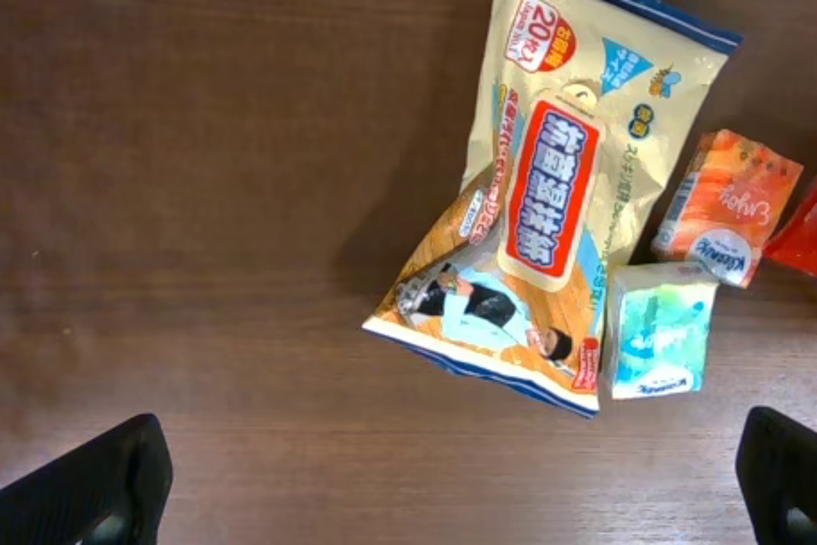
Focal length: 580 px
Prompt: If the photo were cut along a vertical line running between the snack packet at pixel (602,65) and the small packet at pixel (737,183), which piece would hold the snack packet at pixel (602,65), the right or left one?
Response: left

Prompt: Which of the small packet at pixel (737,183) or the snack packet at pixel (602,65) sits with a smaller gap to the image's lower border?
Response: the small packet

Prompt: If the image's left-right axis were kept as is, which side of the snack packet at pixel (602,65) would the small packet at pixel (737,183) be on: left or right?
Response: right

